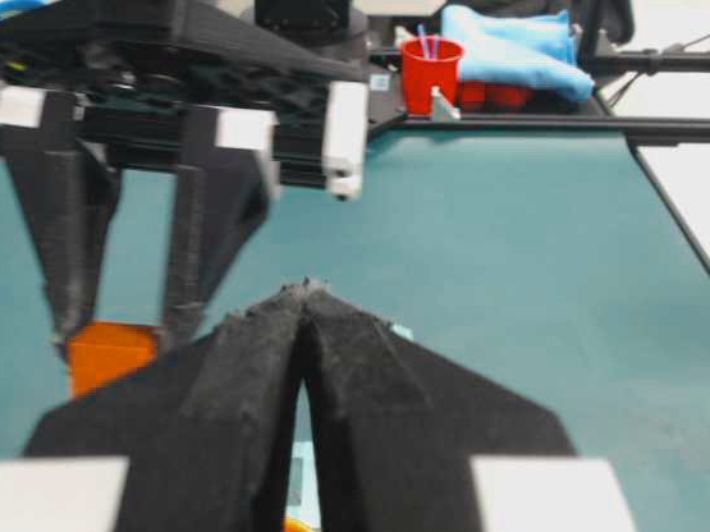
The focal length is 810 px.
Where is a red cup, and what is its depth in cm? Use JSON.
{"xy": [431, 73], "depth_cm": 76.4}
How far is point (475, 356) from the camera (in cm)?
50.4
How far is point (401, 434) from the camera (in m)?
0.065
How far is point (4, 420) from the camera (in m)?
0.465
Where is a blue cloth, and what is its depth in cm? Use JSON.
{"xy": [518, 46], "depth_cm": 82.9}
